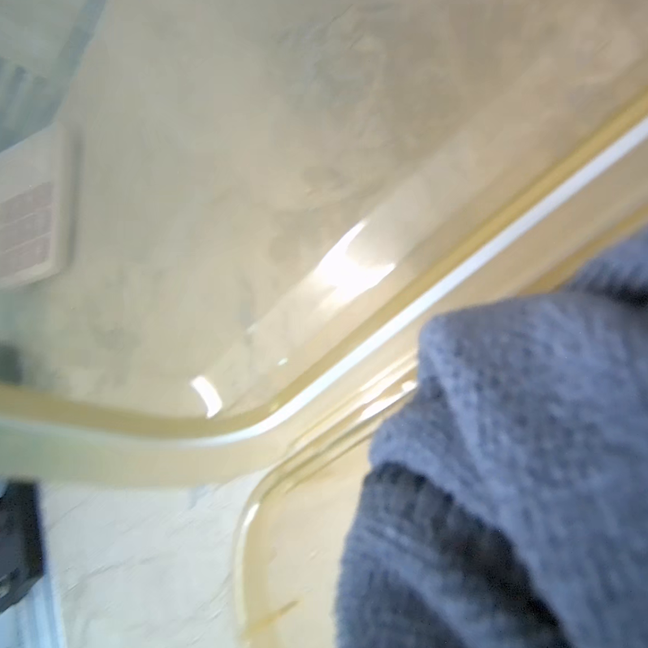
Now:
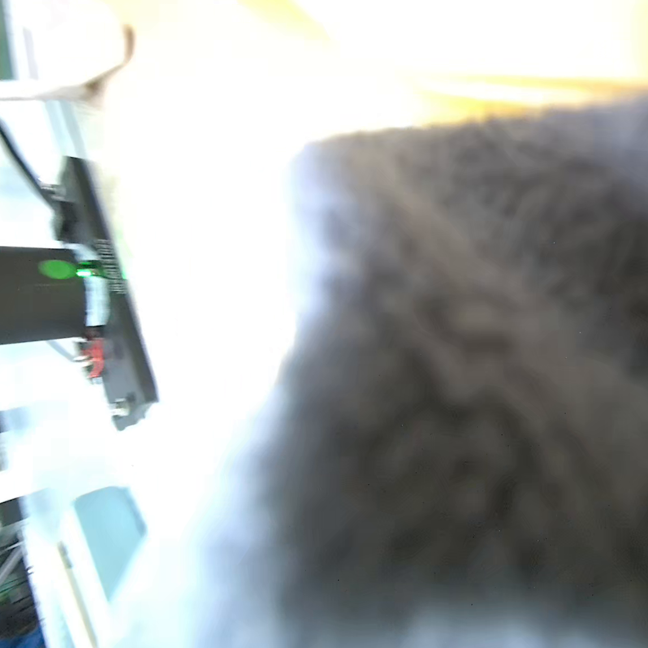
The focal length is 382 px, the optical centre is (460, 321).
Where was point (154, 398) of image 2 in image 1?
[40, 572]
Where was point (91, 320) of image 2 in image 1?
out of view
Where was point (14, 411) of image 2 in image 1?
out of view
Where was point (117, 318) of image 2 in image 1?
[15, 489]
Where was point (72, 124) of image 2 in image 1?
[8, 310]
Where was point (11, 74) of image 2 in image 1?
out of view
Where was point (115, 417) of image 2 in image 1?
out of view
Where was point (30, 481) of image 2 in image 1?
out of view
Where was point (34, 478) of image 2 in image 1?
out of view
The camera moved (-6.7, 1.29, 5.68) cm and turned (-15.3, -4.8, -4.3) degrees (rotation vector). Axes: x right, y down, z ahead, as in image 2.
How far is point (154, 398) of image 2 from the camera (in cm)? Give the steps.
In image 1: (40, 572)
Lens distortion: small, but non-square pixels can throw off triangulation
Depth ≈ 26.7 cm
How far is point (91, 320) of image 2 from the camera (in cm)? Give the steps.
In image 1: out of view, so can't triangulate
Depth ≈ 28.3 cm
